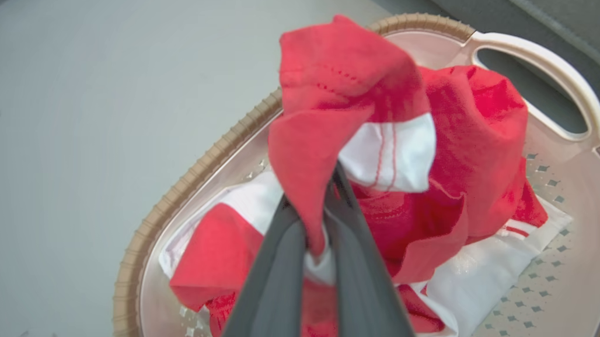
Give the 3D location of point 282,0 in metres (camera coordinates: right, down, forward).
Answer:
(-0.023, -0.225, 0.369)

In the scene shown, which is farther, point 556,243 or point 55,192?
point 55,192

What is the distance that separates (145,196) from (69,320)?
128 mm

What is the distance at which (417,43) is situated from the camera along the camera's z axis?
20.4 centimetres

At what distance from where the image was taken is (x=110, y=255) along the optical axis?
0.282m

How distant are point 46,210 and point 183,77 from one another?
0.194m

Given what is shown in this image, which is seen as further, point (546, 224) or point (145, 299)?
point (546, 224)

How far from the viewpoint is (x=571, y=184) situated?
0.631ft

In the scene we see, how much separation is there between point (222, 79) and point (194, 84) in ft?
0.104

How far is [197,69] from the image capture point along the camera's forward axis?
13.19 inches

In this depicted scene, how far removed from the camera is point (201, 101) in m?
0.325

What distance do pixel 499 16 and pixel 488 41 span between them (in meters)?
0.151

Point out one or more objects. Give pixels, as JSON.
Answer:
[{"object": "basket", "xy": [194, 182]}, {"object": "clothing", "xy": [344, 95]}, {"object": "white cloth", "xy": [496, 270]}]

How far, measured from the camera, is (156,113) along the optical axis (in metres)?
0.319

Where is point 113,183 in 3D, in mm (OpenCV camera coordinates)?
(-191, 16, 299)

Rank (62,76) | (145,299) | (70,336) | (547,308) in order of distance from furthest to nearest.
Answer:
(62,76)
(70,336)
(547,308)
(145,299)

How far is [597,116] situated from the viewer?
0.521 ft

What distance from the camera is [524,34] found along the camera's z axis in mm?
272
